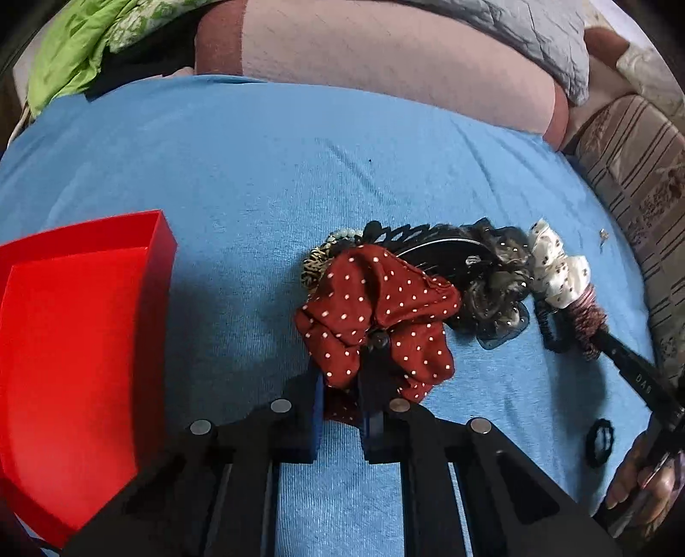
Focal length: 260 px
Which one's further back, the spot at pixel [438, 306] or the spot at pixel [372, 417]? Answer in JSON.

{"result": "spot at pixel [438, 306]"}

Is there a blue bedsheet in view? Answer in JSON.

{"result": true}

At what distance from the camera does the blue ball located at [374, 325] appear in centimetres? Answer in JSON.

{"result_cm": null}

Who's closer to the camera, the spot at pixel [446, 304] or the spot at pixel [493, 375]? Answer in JSON.

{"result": "spot at pixel [446, 304]"}

